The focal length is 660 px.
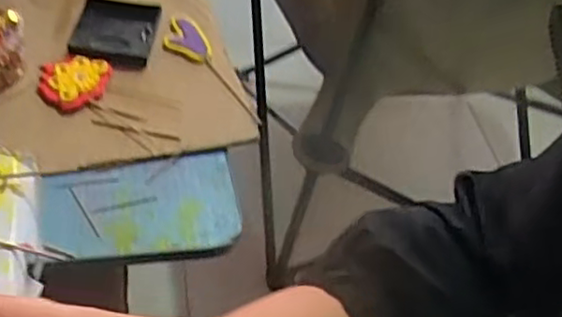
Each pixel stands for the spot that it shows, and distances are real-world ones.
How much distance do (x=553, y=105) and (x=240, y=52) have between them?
1.858 feet

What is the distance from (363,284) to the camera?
334 millimetres

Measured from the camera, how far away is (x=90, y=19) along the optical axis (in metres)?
0.747

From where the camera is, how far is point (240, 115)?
2.327 feet

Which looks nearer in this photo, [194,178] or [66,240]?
[66,240]

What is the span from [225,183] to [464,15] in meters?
0.291

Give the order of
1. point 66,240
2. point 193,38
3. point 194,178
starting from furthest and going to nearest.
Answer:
point 193,38 > point 194,178 > point 66,240

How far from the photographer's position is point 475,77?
87.5 centimetres

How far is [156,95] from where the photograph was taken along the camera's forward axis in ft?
2.294

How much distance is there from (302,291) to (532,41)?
541mm

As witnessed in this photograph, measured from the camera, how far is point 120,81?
0.698 m

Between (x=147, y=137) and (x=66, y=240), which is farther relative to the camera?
(x=147, y=137)

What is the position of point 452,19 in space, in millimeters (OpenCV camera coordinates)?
(170, -140, 695)

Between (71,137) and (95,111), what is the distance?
1.60 inches

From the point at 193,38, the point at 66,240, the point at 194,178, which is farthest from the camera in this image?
the point at 193,38

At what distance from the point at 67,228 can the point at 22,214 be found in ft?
0.524

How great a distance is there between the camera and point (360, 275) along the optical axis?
1.112 feet

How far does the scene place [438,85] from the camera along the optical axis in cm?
88.0

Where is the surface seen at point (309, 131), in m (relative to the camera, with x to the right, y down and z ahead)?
(0.033, -0.032, 0.817)

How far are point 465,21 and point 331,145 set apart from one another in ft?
0.704

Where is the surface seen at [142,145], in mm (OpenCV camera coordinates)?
(-140, -13, 660)

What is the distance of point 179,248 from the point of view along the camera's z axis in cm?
60.2
